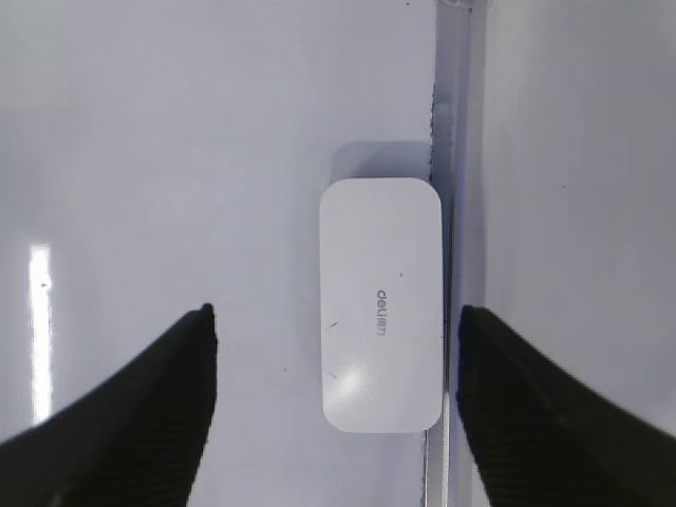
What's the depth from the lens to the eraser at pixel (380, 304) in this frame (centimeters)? around 26.1 centimeters
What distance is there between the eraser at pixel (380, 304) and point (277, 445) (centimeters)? around 11.2 centimeters
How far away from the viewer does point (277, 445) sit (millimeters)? around 302 millimeters
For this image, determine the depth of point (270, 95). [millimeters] around 280 millimeters
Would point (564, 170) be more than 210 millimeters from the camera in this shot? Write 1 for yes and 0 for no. 1
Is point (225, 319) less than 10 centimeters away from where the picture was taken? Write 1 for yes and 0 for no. 0
